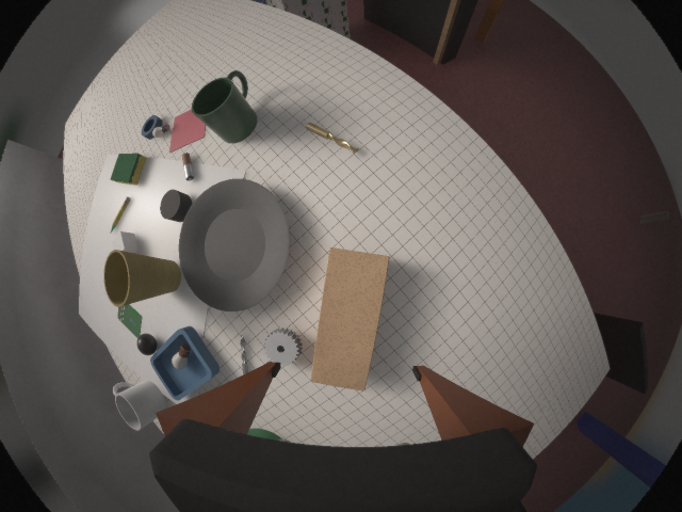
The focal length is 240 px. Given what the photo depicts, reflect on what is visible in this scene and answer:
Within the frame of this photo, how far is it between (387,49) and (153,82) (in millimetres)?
1598

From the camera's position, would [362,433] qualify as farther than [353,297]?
Yes

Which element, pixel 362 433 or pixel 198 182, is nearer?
pixel 362 433

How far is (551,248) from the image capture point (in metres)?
0.27

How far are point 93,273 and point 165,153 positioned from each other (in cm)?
34.8

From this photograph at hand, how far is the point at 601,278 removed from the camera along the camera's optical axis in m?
1.05

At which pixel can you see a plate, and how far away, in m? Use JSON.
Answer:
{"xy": [233, 244], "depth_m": 0.310}

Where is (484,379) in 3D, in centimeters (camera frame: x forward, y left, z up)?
(27.6, -20.9, -17.9)

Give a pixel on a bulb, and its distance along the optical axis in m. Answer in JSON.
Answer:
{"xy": [181, 357], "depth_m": 0.292}

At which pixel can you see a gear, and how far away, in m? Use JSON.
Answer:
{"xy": [287, 341], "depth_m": 0.284}

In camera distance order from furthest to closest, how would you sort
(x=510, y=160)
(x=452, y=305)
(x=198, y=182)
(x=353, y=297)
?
(x=510, y=160), (x=198, y=182), (x=452, y=305), (x=353, y=297)

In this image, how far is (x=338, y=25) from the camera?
1.00 m

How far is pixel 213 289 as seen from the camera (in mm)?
302

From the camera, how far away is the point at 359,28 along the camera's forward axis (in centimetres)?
129.0

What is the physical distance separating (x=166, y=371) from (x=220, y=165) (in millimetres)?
367

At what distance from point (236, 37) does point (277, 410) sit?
2.393ft

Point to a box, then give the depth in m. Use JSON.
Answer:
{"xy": [348, 318], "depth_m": 0.258}

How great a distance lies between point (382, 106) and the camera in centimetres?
30.5

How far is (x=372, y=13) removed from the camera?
1.18 metres

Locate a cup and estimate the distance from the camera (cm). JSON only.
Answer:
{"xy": [141, 277], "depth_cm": 22.9}

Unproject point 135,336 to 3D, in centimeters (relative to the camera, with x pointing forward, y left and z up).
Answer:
(32.9, 39.9, -15.6)

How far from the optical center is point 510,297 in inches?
10.93
